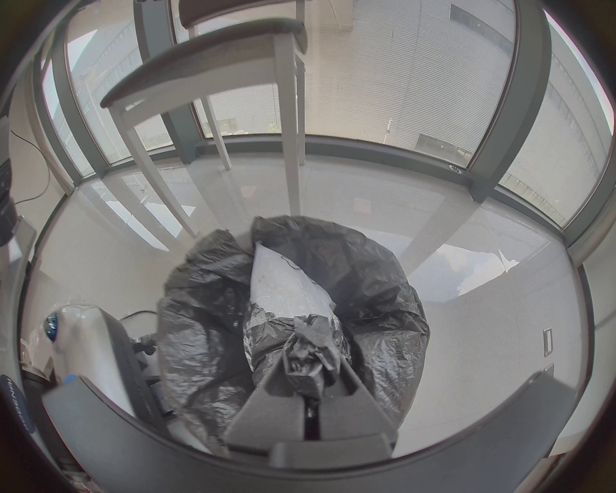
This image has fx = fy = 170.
Q1. Is it the surface at (208, 224) or the surface at (446, 149) that's closer to the camera? Format: JSON
A1. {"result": "surface at (208, 224)"}

Q2. Order the surface at (212, 281) and the surface at (459, 288) by distance to the camera: which is closest? Format: JSON
A2. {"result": "surface at (212, 281)"}

Q3. How much distance separates the camera from the surface at (366, 227)? Report lengths in cm. Format: JSON
A3. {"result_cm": 46.9}

Q4. How far away from the viewer does the surface at (425, 376) sit? Report lengths in cm. Format: JSON
A4. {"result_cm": 25.9}

Q5. Q: distance between the surface at (324, 159) and the surface at (446, 149)? Report lengths in cm. Format: JSON
A5. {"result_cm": 59.6}

